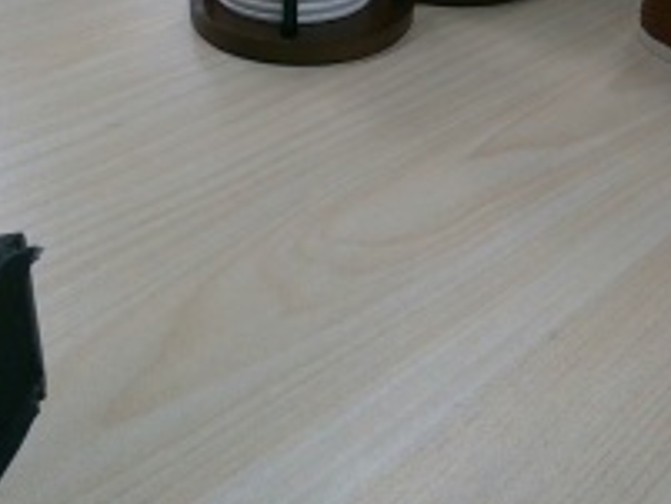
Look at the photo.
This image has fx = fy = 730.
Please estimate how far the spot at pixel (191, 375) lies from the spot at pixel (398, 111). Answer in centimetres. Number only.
14.4

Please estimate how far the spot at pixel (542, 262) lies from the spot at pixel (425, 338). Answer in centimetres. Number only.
5.1

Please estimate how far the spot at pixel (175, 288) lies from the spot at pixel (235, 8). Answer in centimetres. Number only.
15.8

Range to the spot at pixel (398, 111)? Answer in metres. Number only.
0.286

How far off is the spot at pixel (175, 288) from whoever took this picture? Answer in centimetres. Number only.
21.1

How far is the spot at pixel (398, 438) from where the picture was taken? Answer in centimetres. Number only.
17.8

